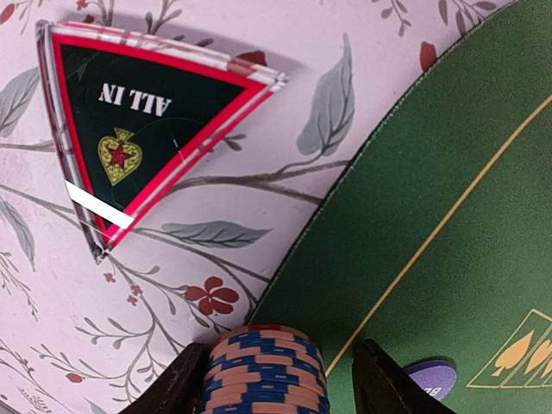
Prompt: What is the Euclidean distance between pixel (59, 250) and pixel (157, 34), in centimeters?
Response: 7

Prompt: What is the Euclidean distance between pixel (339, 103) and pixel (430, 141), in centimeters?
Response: 3

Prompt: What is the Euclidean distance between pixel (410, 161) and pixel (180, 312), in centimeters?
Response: 8

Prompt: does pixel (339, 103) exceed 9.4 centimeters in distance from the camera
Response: no

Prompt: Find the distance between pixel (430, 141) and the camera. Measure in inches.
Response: 3

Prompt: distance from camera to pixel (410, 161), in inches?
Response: 3

